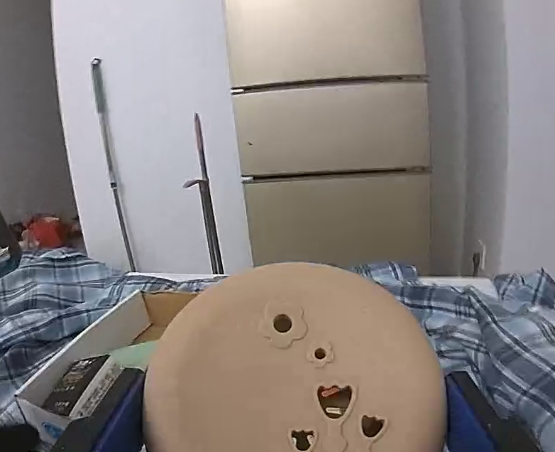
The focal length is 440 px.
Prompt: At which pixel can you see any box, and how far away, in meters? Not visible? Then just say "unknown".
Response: (59, 403), 0.256 m

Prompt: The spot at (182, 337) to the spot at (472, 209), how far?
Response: 1.638 m.

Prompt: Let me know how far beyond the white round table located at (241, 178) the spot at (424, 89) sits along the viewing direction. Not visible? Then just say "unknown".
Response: unknown

